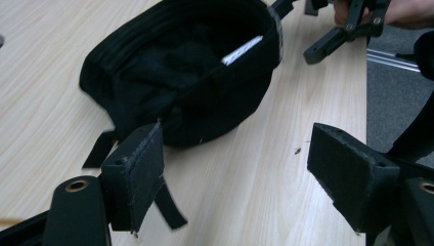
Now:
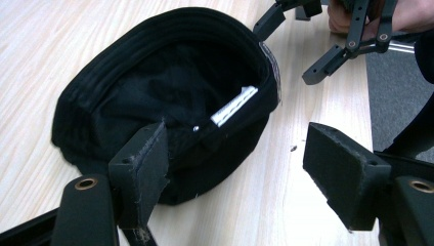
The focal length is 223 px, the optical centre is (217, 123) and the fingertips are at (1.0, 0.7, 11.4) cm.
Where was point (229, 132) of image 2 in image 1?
[236, 73]
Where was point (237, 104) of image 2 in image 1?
[245, 48]
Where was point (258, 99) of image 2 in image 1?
[262, 46]
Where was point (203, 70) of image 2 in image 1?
[215, 46]
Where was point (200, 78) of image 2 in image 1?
[212, 54]
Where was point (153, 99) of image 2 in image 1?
[168, 69]
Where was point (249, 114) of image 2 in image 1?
[252, 62]
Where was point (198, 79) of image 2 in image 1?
[210, 55]
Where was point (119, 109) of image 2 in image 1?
[137, 75]
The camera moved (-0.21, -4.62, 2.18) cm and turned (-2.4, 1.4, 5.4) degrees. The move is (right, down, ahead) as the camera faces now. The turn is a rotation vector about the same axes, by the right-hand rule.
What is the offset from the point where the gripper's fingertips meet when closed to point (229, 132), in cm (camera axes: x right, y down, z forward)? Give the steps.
Same point in image 1: (236, 73)
Lens distortion: small
Corrected for the turn = (236, 73) rotated by (2.4, -1.4, -5.4) degrees = (225, 62)
Disparity in y = 62 - 132 = -70 px
Pixels from centre = 62 - 123 = -61 px
Depth = (focal length × move down - pixels from centre × move ahead) / disparity = (223 × (-4.62) - (-61) × 2.18) / (-70) = (-1030.26 - (-132.98)) / (-70) = -897.28 / (-70) = 12.8 cm
Right of the camera = (x - centre x) × depth / focal length = (229 - 217) × 12.8 / 223 = 0.7 cm
Down from the camera = (y - centre y) × depth / focal length = (132 - 123) × 12.8 / 223 = 0.5 cm
Offset = (right, down, depth) - fingertips = (0.7, 0.5, 12.8) - (1.0, 0.7, 11.4) = (-0.3, -0.2, 1.4) cm
Would closing now pinch that exact spot? maybe
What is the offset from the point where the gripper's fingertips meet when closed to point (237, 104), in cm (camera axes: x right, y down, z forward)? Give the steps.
Same point in image 1: (245, 48)
Lens distortion: small
Corrected for the turn = (245, 48) rotated by (2.4, -1.4, -5.4) degrees = (232, 36)
Disparity in y = 36 - 104 = -68 px
Pixels from centre = 36 - 123 = -87 px
Depth = (focal length × move down - pixels from centre × move ahead) / disparity = (223 × (-4.62) - (-87) × 2.18) / (-68) = (-1030.26 - (-189.66)) / (-68) = -840.6 / (-68) = 12.4 cm
Right of the camera = (x - centre x) × depth / focal length = (237 - 217) × 12.4 / 223 = 1.1 cm
Down from the camera = (y - centre y) × depth / focal length = (104 - 123) × 12.4 / 223 = -1.1 cm
Offset = (right, down, depth) - fingertips = (1.1, -1.1, 12.4) - (1.0, 0.7, 11.4) = (0.1, -1.8, 1.0) cm
Would closing now pinch that exact spot? no
